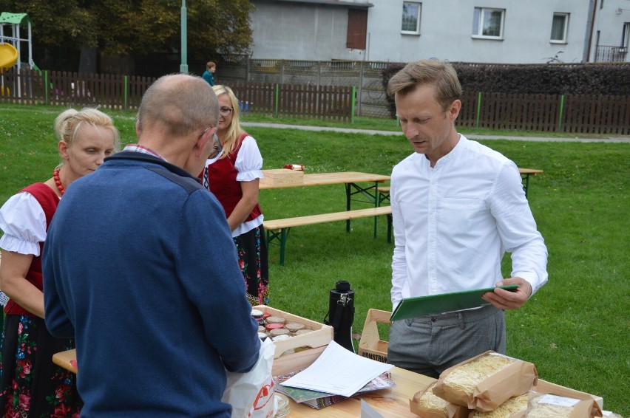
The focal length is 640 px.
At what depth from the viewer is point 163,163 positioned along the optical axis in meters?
1.53

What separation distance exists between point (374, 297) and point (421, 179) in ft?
13.1

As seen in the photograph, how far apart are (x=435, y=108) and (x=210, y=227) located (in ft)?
3.86

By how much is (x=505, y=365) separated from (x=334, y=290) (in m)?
1.08

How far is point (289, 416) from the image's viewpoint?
2195 millimetres

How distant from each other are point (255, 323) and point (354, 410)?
2.61 ft

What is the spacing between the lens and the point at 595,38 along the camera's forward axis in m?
33.2

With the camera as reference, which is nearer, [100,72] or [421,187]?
[421,187]

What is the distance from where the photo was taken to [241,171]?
3.99 meters

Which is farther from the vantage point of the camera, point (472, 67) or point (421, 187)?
point (472, 67)

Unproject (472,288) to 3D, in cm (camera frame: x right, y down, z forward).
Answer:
(59, 30, 241)

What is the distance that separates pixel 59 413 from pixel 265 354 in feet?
4.74

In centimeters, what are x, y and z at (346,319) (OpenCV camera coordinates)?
(14, 50, 293)

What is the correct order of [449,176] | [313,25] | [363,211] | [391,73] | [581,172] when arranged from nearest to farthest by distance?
[449,176] → [363,211] → [581,172] → [391,73] → [313,25]

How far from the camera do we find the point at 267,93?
20.1 meters

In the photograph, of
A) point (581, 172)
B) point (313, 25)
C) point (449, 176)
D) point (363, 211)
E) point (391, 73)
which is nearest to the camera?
point (449, 176)

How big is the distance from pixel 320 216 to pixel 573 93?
1607cm

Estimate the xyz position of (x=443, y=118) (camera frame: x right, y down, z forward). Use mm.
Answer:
(477, -337, 2391)

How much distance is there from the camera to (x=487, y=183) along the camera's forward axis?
2406 mm

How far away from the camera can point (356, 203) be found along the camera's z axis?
1157 cm

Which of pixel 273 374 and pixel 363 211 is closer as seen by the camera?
pixel 273 374

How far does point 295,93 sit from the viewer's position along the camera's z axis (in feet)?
65.2

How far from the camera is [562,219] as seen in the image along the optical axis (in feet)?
33.4
